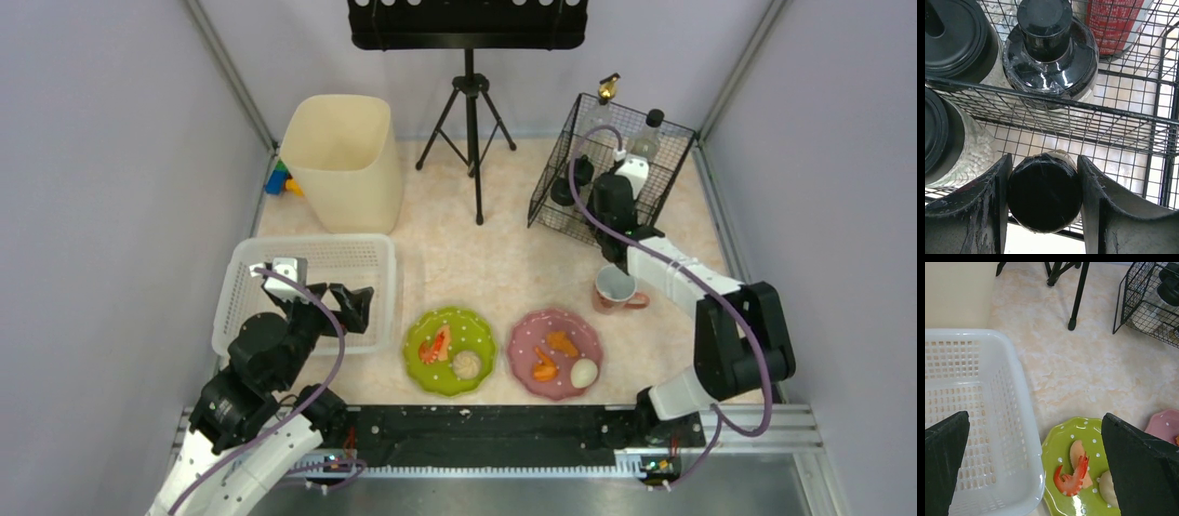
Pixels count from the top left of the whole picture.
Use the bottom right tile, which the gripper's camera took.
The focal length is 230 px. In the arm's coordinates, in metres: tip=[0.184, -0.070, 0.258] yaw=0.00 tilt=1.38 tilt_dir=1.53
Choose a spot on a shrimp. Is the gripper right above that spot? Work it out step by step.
Shrimp: pixel (1073, 485)
Spot straight below the gripper: (996, 475)
Offset right in the picture ≈ 0.120 m
Offset up in the picture ≈ -0.014 m
Picture right, in the arm's axes = (cos(yaw), sin(yaw)) = (cos(0.00), sin(0.00)) = (1.000, 0.000)
Picture up, in the arm's axes = (-sin(yaw), cos(yaw)) = (0.000, 1.000)
Move = offset right * picture right + offset up * picture up = 0.120 * (1.000, 0.000) + (-0.014) * (0.000, 1.000) = (0.120, -0.014) m
Target = tip + move = (0.184, -0.070) + (0.120, -0.014) = (0.304, -0.084) m
Length of the move = sqrt(0.120^2 + (-0.014)^2) = 0.121 m
Lined up (within 0.02 m)? 0.121 >= 0.02, so no
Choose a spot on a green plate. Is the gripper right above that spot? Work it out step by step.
Green plate: pixel (1053, 444)
Spot straight below the gripper: (996, 475)
Offset right in the picture ≈ 0.094 m
Offset up in the picture ≈ 0.053 m
Picture right, in the arm's axes = (cos(yaw), sin(yaw)) = (cos(0.00), sin(0.00)) = (1.000, 0.000)
Picture up, in the arm's axes = (-sin(yaw), cos(yaw)) = (0.000, 1.000)
Move = offset right * picture right + offset up * picture up = 0.094 * (1.000, 0.000) + 0.053 * (0.000, 1.000) = (0.094, 0.053) m
Target = tip + move = (0.184, -0.070) + (0.094, 0.053) = (0.278, -0.017) m
Length of the move = sqrt(0.094^2 + 0.053^2) = 0.108 m
Lined up (within 0.02 m)? 0.108 >= 0.02, so no
